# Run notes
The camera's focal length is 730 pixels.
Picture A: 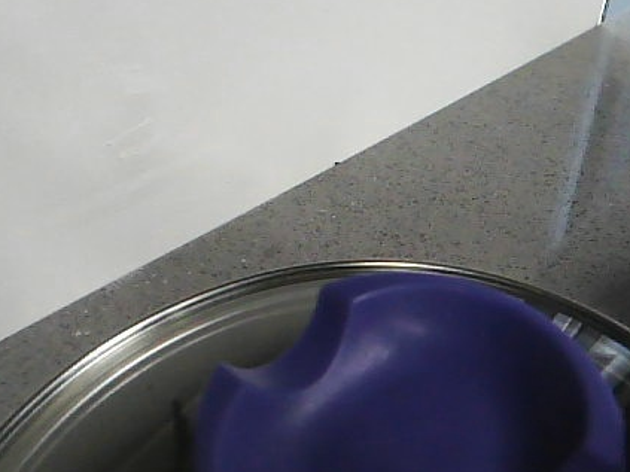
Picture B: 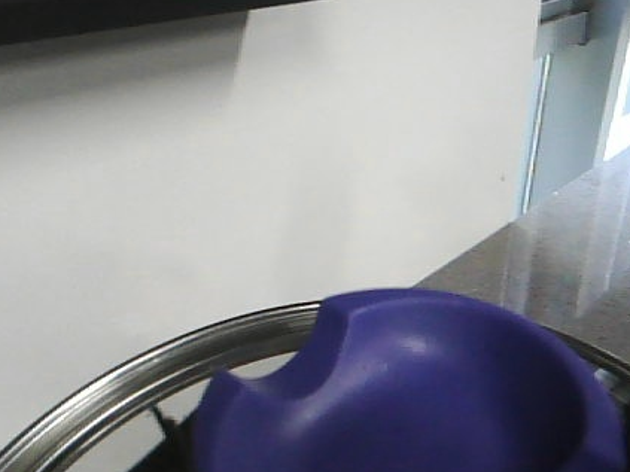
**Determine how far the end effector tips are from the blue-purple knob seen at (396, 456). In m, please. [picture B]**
0.010 m

